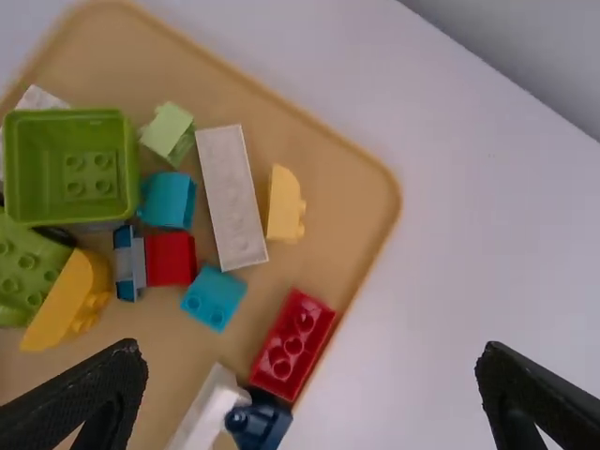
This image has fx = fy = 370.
Question: Turn this picture through a half turn: is the green open box at pixel 90,187 then on the left or right of it?
Answer: Right

Question: Which way should the green open box at pixel 90,187 slide to reach the farther side edge of the photo, right or left?
Answer: Right

